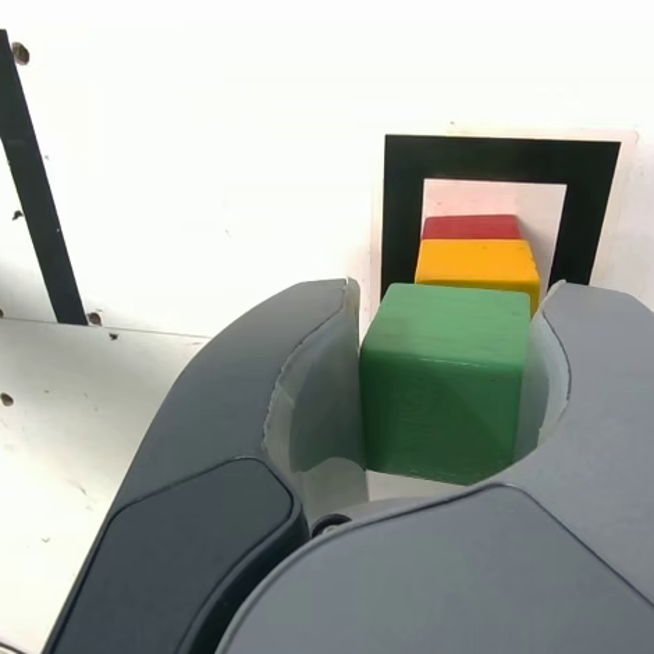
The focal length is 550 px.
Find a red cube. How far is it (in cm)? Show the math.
Pixel: (471, 227)
Opposite edges: (423, 227), (519, 226)
Apparent size = √((519 − 423)² + (227 − 226)²) = 96 px
Real size ≈ 4.1 cm
Depth = focal length × real size / apparent size = 550 × 4.1 / 96 = 23.5 cm
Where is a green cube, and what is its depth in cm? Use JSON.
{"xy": [444, 379], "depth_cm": 12.1}
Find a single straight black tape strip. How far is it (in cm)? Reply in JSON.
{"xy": [28, 174], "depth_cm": 27.3}
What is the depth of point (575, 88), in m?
0.215
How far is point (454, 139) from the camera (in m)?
0.232
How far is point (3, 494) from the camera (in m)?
0.403
